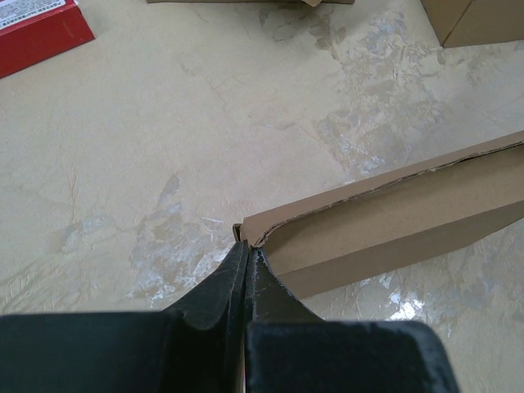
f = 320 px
To centre the box seen at [354, 232] in the shot, which way should the camera pan, left or right?
=> right
Swinging the camera to the right, is the box seen at [354, 232] lost from view later or earlier than the middle of the current shot?
=> later
Of the two sideways gaps around the red carton seen at [38, 29], is the gap to the left border the smaller one?
=> yes
Would the red carton seen at [38, 29] be left of centre in a horizontally flipped copy of this image?
=> no
